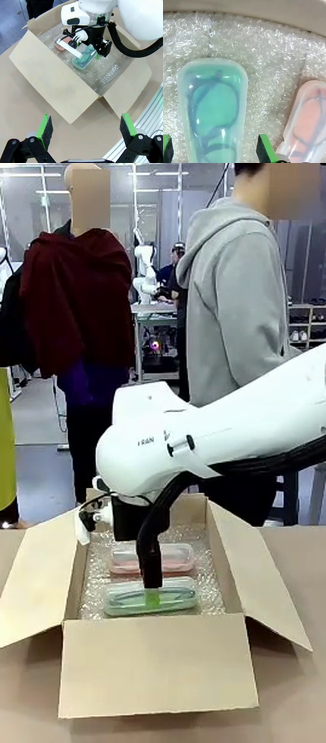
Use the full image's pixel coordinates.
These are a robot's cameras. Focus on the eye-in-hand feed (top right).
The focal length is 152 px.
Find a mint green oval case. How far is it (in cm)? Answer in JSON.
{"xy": [212, 123], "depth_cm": 14.3}
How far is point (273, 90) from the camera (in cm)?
14.4
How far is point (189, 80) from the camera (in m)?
0.13
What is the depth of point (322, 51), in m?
0.12
